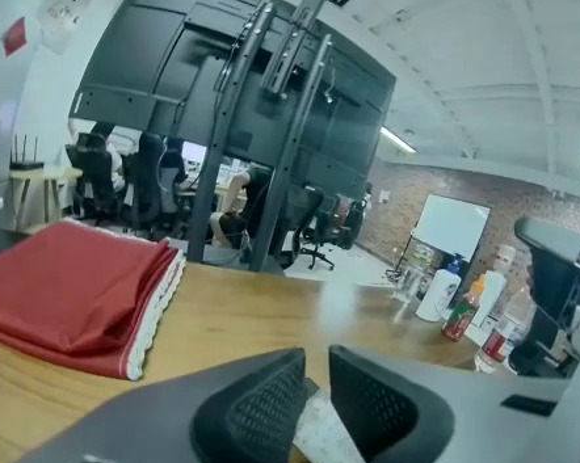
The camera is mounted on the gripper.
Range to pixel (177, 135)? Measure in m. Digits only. 0.572
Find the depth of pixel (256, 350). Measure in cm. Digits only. 24.1
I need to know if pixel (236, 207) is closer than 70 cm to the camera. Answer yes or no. No.
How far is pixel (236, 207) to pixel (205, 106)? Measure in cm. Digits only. 110.7
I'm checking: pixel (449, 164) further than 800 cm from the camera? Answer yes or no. No.
